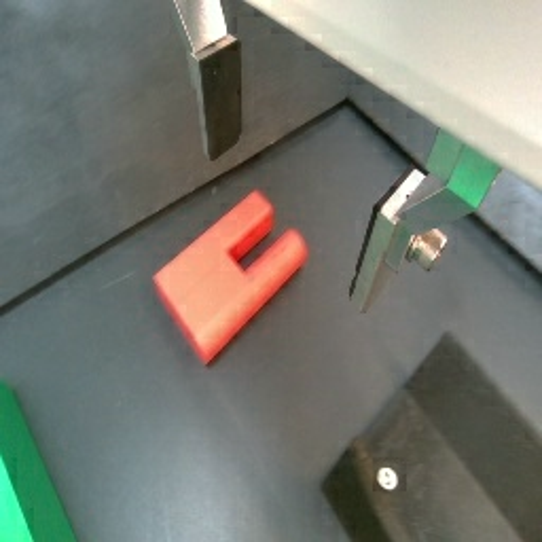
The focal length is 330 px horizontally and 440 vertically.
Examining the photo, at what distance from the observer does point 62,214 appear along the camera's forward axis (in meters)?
0.256

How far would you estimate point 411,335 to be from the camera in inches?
9.86

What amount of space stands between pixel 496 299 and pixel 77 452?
32.1 cm

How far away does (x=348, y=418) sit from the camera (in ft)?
0.728

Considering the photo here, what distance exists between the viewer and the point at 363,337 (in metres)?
0.249

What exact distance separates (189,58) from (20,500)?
6.82 inches

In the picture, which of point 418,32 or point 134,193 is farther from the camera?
point 134,193

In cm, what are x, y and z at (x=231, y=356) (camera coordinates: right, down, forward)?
(-2.4, 4.5, 24.0)

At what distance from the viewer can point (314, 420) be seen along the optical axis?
0.221 meters

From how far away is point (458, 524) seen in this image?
0.190m

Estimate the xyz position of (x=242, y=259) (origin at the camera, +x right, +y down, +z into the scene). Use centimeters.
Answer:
(-1.8, -0.9, 27.7)

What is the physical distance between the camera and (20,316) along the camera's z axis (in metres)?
0.250

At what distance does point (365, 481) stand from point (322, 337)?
0.109m

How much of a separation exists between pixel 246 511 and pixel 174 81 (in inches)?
10.05

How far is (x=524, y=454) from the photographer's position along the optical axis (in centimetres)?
18.7

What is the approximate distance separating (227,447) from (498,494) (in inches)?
6.43

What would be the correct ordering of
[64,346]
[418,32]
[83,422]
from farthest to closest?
[64,346], [83,422], [418,32]

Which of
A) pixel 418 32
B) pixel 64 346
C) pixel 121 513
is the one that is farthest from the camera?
pixel 64 346

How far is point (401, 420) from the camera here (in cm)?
21.6

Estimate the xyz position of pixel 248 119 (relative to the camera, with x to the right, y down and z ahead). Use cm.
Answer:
(-1.5, -11.1, 31.8)

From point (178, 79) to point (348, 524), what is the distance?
0.280 metres

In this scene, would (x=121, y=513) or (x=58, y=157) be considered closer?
(x=121, y=513)

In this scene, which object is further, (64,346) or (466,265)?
(466,265)
